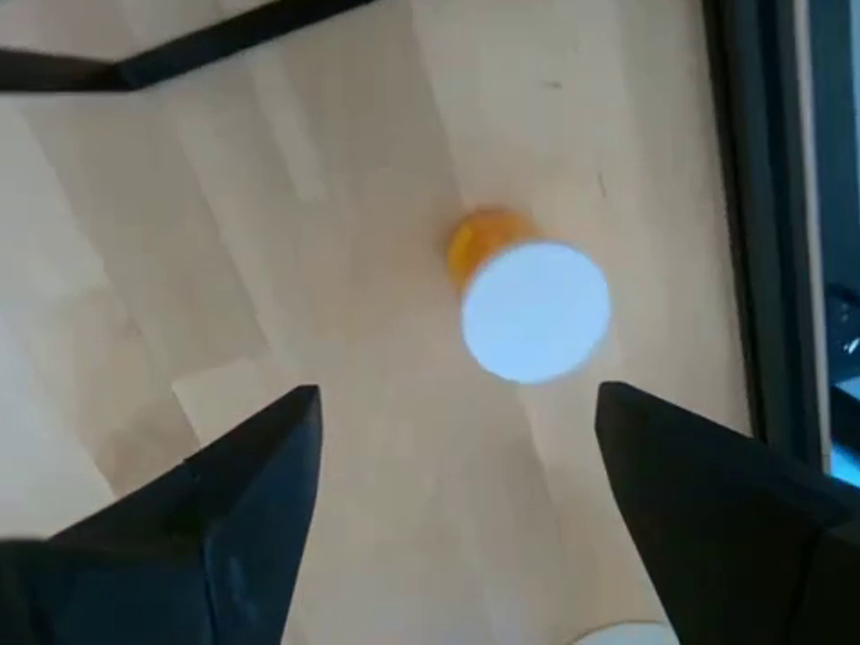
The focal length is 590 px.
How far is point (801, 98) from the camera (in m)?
0.202
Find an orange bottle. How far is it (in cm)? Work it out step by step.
Location: (522, 303)
Opposite edges: (478, 363), (553, 241)
Span in pixels = √((553 − 478)² + (363 − 241)²) = 143 px
Physical span ≈ 4.2 cm
Depth = focal length × physical span ÷ span in pixels = 590 × 4.2 ÷ 143 = 17.3 cm
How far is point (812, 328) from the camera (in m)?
0.226
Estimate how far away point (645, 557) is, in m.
0.087
